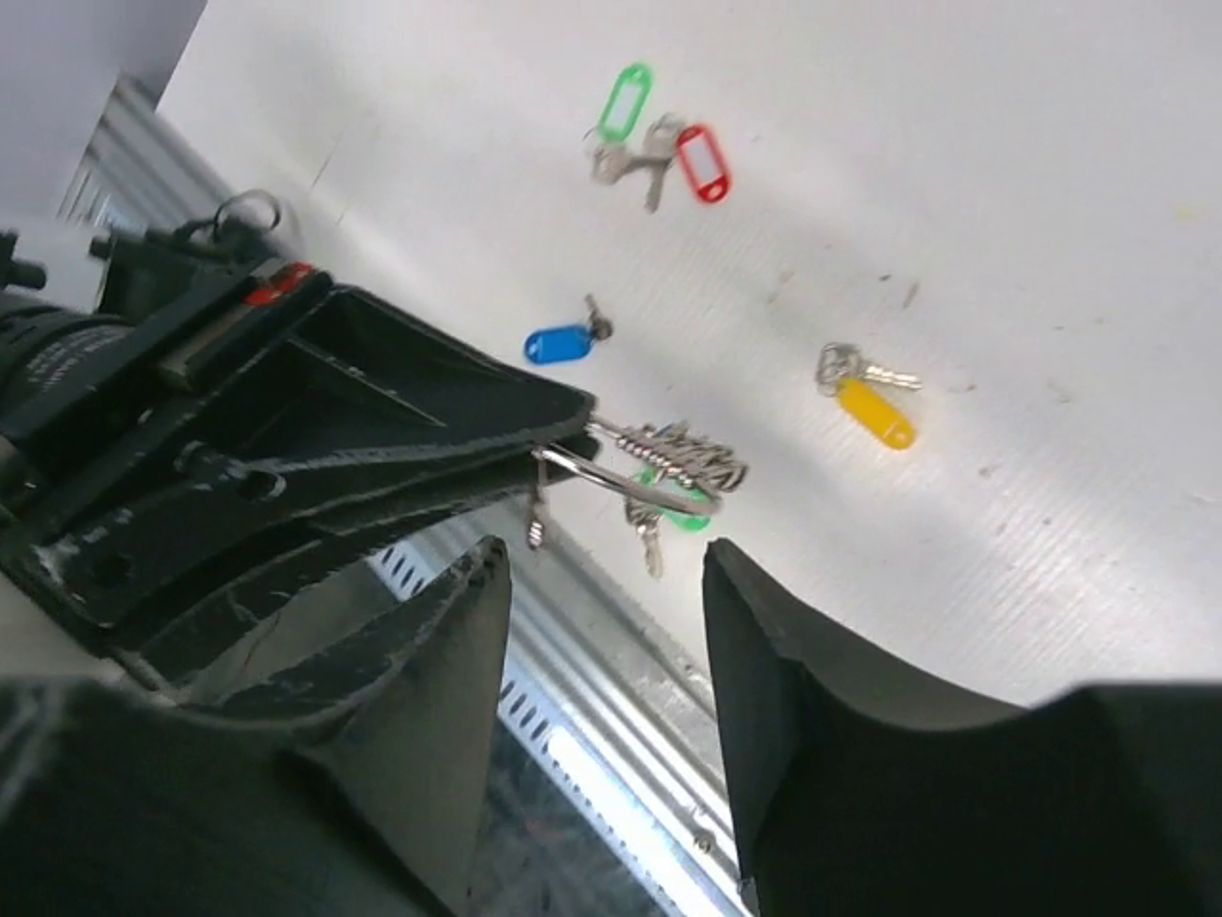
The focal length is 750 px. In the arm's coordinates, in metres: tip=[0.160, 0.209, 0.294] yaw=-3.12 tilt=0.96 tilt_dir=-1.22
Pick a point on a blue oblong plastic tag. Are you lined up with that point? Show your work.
Blue oblong plastic tag: at (554, 344)
Where the gripper would land if lowered vertically: (829, 498)
Error right in the image ≈ -0.169 m
Error up in the image ≈ 0.094 m
Image right, in the arm's axes = (cos(yaw), sin(yaw)) = (cos(-3.12), sin(-3.12)) = (-1.000, -0.022)
Image up, in the arm's axes = (-sin(yaw), cos(yaw)) = (0.022, -1.000)
Move = error right * image right + error up * image up = -0.169 * (-1.000, -0.022) + 0.094 * (0.022, -1.000) = (0.171, -0.090) m
Goal = tip + move = (0.160, 0.209) + (0.171, -0.090) = (0.331, 0.119) m
Distance to move = sqrt(0.171^2 + (-0.090)^2) = 0.193 m
Lined up (within 0.02 m)? 0.193 >= 0.02, so no
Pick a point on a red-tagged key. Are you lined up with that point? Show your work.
Red-tagged key: at (701, 161)
Where the gripper would land if lowered vertically: (829, 498)
Error right in the image ≈ -0.073 m
Error up in the image ≈ 0.196 m
Image right, in the arm's axes = (cos(yaw), sin(yaw)) = (cos(-3.12), sin(-3.12)) = (-1.000, -0.022)
Image up, in the arm's axes = (-sin(yaw), cos(yaw)) = (0.022, -1.000)
Move = error right * image right + error up * image up = -0.073 * (-1.000, -0.022) + 0.196 * (0.022, -1.000) = (0.077, -0.194) m
Goal = tip + move = (0.160, 0.209) + (0.077, -0.194) = (0.237, 0.015) m
Distance to move = sqrt(0.077^2 + (-0.194)^2) = 0.209 m
Lined up (within 0.02 m)? 0.209 >= 0.02, so no
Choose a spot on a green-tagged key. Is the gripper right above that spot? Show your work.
Green-tagged key: at (634, 81)
Where the gripper would land if lowered vertically: (829, 498)
Error right in the image ≈ -0.116 m
Error up in the image ≈ 0.254 m
Image right, in the arm's axes = (cos(yaw), sin(yaw)) = (cos(-3.12), sin(-3.12)) = (-1.000, -0.022)
Image up, in the arm's axes = (-sin(yaw), cos(yaw)) = (0.022, -1.000)
Move = error right * image right + error up * image up = -0.116 * (-1.000, -0.022) + 0.254 * (0.022, -1.000) = (0.122, -0.251) m
Goal = tip + move = (0.160, 0.209) + (0.122, -0.251) = (0.282, -0.042) m
Distance to move = sqrt(0.122^2 + (-0.251)^2) = 0.279 m
Lined up (within 0.02 m)? 0.279 >= 0.02, so no
